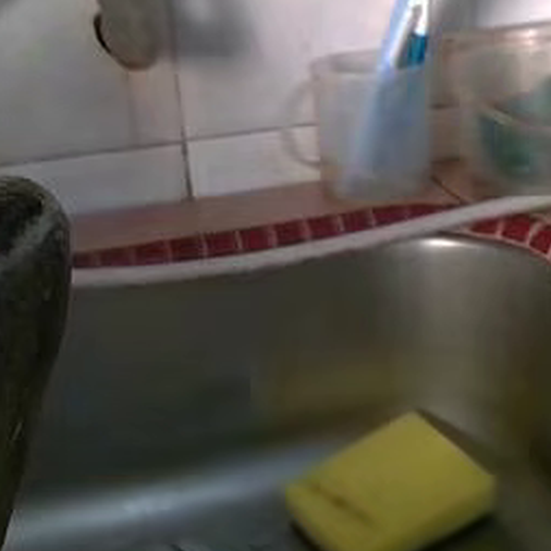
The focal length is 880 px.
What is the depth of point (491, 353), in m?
0.480
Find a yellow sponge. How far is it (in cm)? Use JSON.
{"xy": [403, 488], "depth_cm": 45.8}
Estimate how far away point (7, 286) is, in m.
0.081
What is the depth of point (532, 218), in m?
0.460
